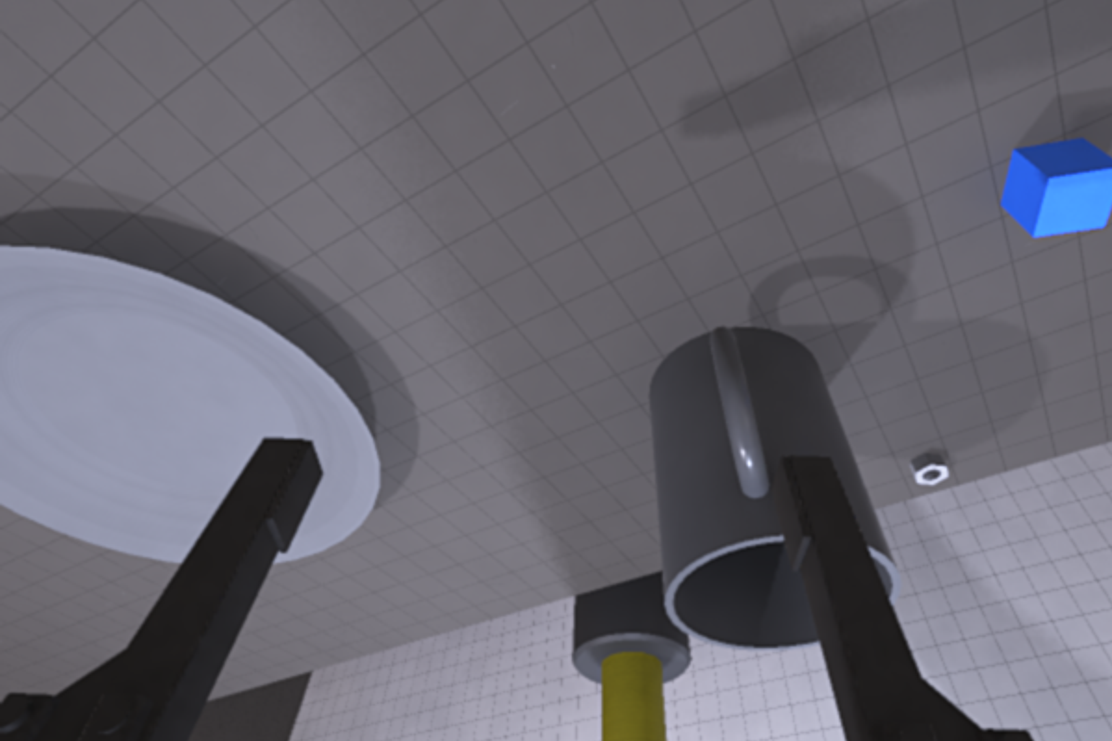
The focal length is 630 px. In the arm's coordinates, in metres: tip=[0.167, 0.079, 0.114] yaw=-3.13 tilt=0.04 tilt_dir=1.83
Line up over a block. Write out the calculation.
Block: pixel (1060, 186)
Where the gripper would land: (571, 184)
Gap right in the picture ≈ 0.172 m
Gap up in the picture ≈ 0.017 m
Picture right, in the arm's axes = (cos(yaw), sin(yaw)) = (cos(-3.13), sin(-3.13)) = (-1.000, -0.012)
Picture up, in the arm's axes = (-sin(yaw), cos(yaw)) = (0.012, -1.000)
Move = gap right × picture right + gap up × picture up = 0.172 × (-1.000, -0.012) + 0.017 × (0.012, -1.000) = (-0.172, -0.019) m
Goal = tip + move = (0.167, 0.079) + (-0.172, -0.019) = (-0.005, 0.060) m
Length of the move = √((-0.172)² + (-0.019)²) = 0.173 m
Lined up to begin with (within 0.02 m)? 0.173 ≥ 0.02, so no
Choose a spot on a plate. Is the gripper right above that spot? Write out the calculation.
Plate: pixel (156, 407)
Where the gripper would land: (571, 184)
Gap right in the picture ≈ -0.216 m
Gap up in the picture ≈ -0.134 m
Picture right, in the arm's axes = (cos(yaw), sin(yaw)) = (cos(-3.13), sin(-3.13)) = (-1.000, -0.012)
Picture up, in the arm's axes = (-sin(yaw), cos(yaw)) = (0.012, -1.000)
Move = gap right × picture right + gap up × picture up = -0.216 × (-1.000, -0.012) + (-0.134) × (0.012, -1.000) = (0.214, 0.137) m
Goal = tip + move = (0.167, 0.079) + (0.214, 0.137) = (0.381, 0.216) m
Length of the move = √(0.214² + 0.137²) = 0.254 m
Lined up (within 0.02 m)? 0.254 ≥ 0.02, so no
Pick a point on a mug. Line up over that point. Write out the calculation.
Mug: pixel (736, 513)
Where the gripper would land: (571, 184)
Gap right in the picture ≈ 0.062 m
Gap up in the picture ≈ -0.077 m
Picture right, in the arm's axes = (cos(yaw), sin(yaw)) = (cos(-3.13), sin(-3.13)) = (-1.000, -0.012)
Picture up, in the arm's axes = (-sin(yaw), cos(yaw)) = (0.012, -1.000)
Move = gap right × picture right + gap up × picture up = 0.062 × (-1.000, -0.012) + (-0.077) × (0.012, -1.000) = (-0.063, 0.076) m
Goal = tip + move = (0.167, 0.079) + (-0.063, 0.076) = (0.104, 0.155) m
Length of the move = √((-0.063)² + 0.076²) = 0.099 m
Lined up to begin with (within 0.02 m)? 0.099 ≥ 0.02, so no
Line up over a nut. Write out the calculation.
Nut: pixel (929, 468)
Where the gripper would land: (571, 184)
Gap right in the picture ≈ 0.196 m
Gap up in the picture ≈ -0.161 m
Picture right, in the arm's axes = (cos(yaw), sin(yaw)) = (cos(-3.13), sin(-3.13)) = (-1.000, -0.012)
Picture up, in the arm's axes = (-sin(yaw), cos(yaw)) = (0.012, -1.000)
Move = gap right × picture right + gap up × picture up = 0.196 × (-1.000, -0.012) + (-0.161) × (0.012, -1.000) = (-0.198, 0.159) m
Goal = tip + move = (0.167, 0.079) + (-0.198, 0.159) = (-0.031, 0.238) m
Length of the move = √((-0.198)² + 0.159²) = 0.254 m
Lined up to begin with (within 0.02 m)? 0.254 ≥ 0.02, so no
